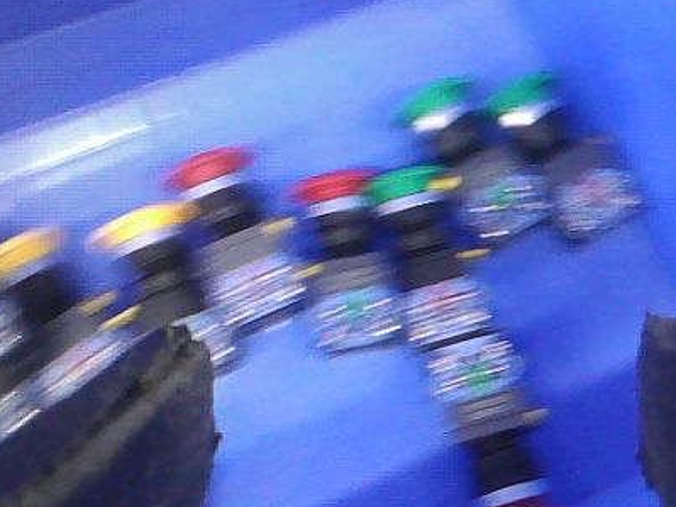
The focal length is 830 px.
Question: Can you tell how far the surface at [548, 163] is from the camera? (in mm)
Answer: The surface at [548, 163] sits about 357 millimetres away.

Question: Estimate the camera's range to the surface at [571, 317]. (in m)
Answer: Close to 0.369 metres.

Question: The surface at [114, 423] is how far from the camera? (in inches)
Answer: Somewhere near 3.5 inches.

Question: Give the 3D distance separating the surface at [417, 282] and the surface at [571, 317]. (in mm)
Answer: The distance is about 77 millimetres.

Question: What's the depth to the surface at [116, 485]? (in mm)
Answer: Roughly 89 millimetres from the viewpoint.

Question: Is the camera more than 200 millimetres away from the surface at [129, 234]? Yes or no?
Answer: Yes

